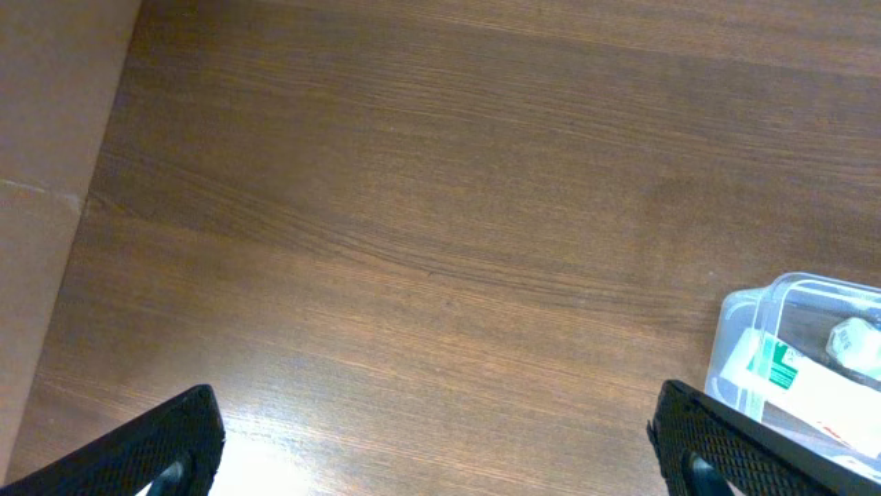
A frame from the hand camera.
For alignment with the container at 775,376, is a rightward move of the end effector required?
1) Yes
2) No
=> 1
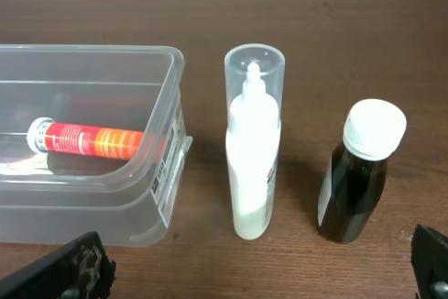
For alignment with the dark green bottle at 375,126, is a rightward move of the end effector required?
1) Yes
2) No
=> 1
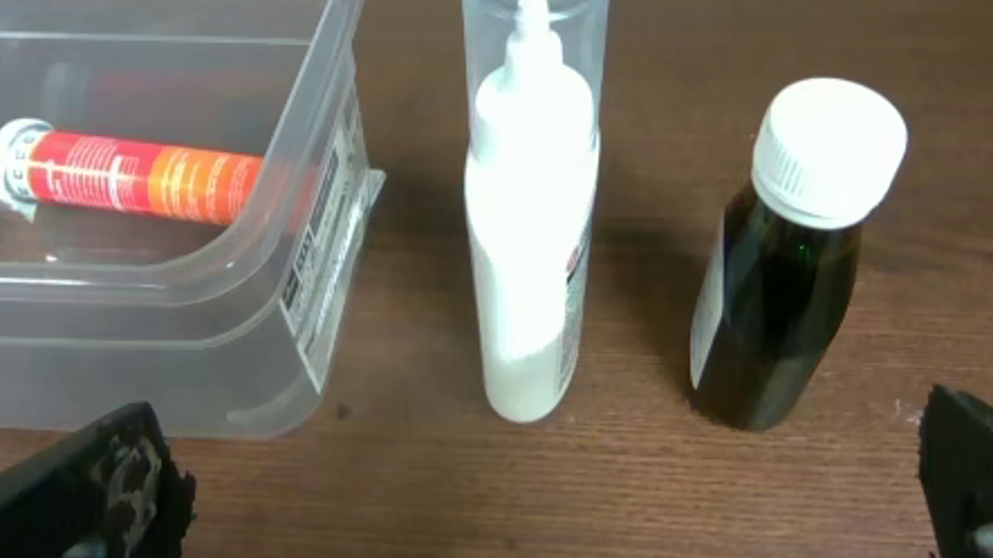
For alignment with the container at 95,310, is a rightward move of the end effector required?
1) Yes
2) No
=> 2
